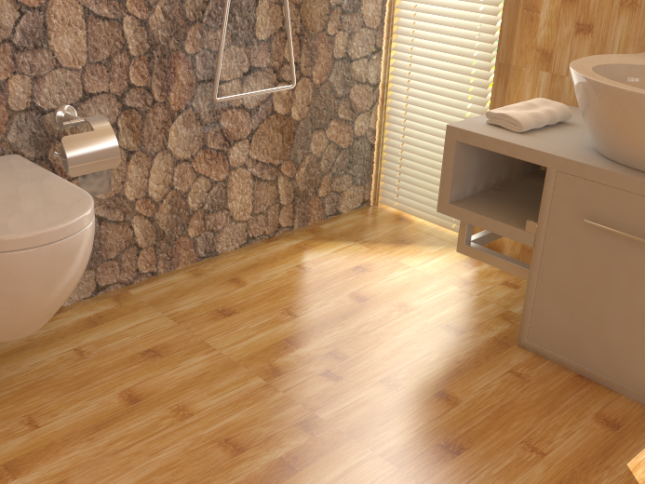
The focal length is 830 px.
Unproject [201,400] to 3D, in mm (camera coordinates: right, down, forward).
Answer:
(-301, 394, 2039)

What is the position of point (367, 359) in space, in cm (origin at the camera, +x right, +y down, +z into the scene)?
(12, 32, 226)

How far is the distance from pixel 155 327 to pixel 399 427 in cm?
78

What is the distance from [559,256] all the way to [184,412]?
105 cm

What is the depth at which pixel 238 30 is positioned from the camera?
8.27 ft

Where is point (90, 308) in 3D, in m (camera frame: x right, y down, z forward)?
(-0.69, 0.20, 2.43)

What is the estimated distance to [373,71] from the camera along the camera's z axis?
303cm

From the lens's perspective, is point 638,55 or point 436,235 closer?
point 638,55

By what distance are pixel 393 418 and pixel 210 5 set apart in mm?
1296

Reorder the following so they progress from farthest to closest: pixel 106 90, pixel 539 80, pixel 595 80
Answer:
pixel 539 80 → pixel 106 90 → pixel 595 80

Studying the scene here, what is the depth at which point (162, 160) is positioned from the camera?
8.12 ft

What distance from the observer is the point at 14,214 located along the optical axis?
5.74 ft

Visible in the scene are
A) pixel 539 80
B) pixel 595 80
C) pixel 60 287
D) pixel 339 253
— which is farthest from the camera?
pixel 339 253

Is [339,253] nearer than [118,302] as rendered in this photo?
No

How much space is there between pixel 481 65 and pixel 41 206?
1.62 meters

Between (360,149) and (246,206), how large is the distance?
1.87ft

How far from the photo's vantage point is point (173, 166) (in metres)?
2.51

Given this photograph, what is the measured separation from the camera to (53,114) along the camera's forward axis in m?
2.17

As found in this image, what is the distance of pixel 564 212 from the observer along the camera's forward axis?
215cm

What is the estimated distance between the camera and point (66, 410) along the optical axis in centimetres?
197

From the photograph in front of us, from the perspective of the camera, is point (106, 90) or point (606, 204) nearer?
point (606, 204)

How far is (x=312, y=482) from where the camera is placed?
1788 mm

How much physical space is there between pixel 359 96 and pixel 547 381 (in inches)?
50.9
